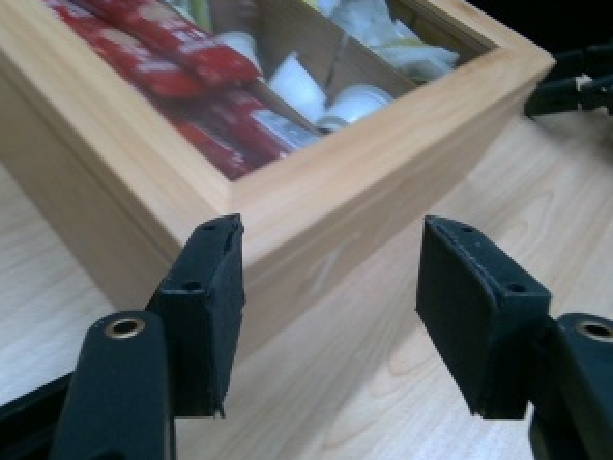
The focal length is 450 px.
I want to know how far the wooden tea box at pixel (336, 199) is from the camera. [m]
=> 0.135 meters
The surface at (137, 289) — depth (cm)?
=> 14.9 centimeters
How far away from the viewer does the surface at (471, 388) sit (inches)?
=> 3.2 inches
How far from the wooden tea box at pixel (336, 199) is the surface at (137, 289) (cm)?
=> 7.3 centimeters
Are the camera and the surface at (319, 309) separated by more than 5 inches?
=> yes
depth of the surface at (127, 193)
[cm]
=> 11.7 centimeters
